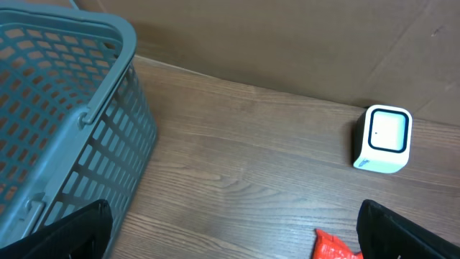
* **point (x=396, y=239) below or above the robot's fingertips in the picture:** below
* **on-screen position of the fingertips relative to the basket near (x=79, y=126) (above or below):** below
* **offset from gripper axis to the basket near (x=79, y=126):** 17.5 centimeters to the left / 4.2 centimeters down
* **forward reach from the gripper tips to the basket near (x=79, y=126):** 17.1 centimeters
